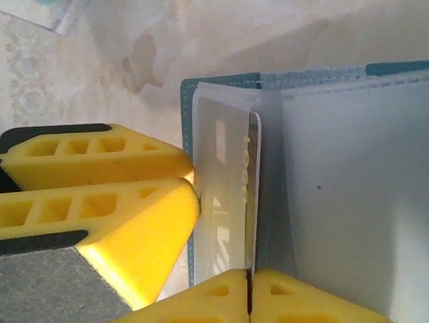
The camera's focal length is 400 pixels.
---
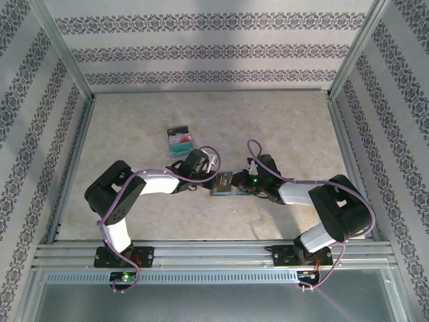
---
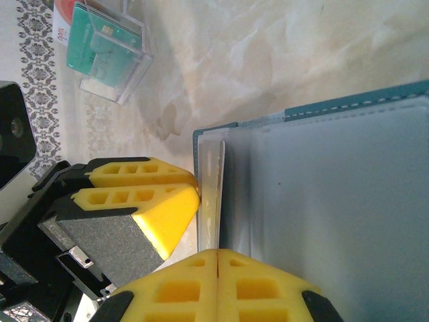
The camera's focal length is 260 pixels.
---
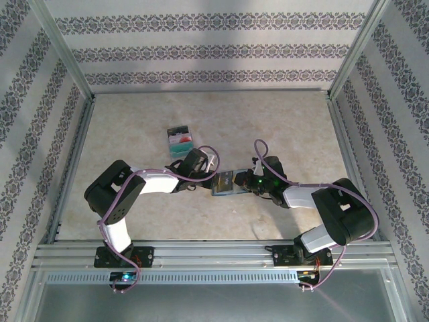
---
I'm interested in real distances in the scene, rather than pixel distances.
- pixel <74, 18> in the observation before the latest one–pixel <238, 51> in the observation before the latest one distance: 16.5 cm
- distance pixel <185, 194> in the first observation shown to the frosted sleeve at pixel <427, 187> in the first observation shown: 7.0 cm
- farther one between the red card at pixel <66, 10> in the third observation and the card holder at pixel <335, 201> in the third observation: The red card
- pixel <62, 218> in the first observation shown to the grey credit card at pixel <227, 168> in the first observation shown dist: 5.1 cm
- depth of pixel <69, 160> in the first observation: 13.7 cm
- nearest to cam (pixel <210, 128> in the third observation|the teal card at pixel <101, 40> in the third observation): Pixel <210, 128> in the third observation
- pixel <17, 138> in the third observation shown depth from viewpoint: 13.7 cm
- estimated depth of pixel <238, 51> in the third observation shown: 13.7 cm
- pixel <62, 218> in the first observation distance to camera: 11.7 cm
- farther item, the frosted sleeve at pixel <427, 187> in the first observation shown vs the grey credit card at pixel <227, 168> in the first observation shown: The grey credit card
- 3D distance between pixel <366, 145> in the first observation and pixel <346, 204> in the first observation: 1.6 cm
